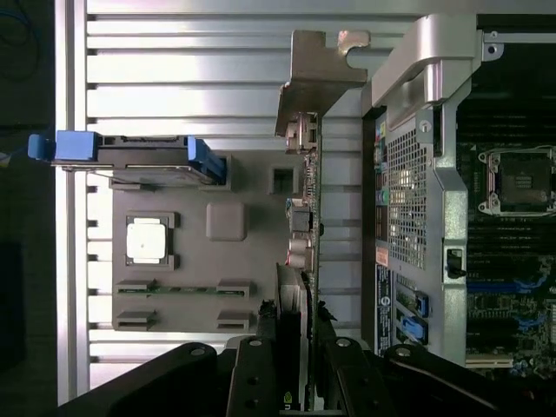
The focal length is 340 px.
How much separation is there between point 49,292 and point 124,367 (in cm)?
107.4

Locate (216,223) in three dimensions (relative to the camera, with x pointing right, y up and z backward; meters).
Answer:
(-0.044, -0.008, -0.250)

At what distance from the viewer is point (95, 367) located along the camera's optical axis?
1.299 feet

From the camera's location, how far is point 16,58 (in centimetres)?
124.1

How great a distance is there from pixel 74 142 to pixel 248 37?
0.246 metres

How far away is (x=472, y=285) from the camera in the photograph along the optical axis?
37.6 centimetres

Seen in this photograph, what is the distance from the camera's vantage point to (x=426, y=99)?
0.784 ft

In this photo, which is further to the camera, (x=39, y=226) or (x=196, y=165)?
(x=39, y=226)

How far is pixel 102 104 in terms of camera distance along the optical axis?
0.396 meters

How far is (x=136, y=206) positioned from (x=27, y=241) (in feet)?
3.756

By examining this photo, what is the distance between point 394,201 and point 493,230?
0.143 meters

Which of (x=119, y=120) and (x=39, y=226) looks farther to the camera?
(x=39, y=226)

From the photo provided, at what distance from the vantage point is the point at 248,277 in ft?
1.281

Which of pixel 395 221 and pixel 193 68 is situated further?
pixel 193 68

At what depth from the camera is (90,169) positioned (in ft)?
0.840

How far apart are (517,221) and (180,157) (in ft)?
1.195

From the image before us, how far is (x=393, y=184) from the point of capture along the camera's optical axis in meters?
0.324

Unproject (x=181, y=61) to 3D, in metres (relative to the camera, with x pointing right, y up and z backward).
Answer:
(-0.112, 0.176, -0.395)

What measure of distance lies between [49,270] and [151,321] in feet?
3.636

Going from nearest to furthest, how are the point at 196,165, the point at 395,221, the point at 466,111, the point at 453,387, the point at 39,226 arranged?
the point at 453,387 < the point at 196,165 < the point at 395,221 < the point at 466,111 < the point at 39,226

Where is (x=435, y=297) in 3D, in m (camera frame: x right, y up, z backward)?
(0.110, -0.059, -0.237)

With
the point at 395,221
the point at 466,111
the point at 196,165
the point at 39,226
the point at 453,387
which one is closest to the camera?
the point at 453,387

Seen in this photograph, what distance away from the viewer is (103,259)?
0.396m
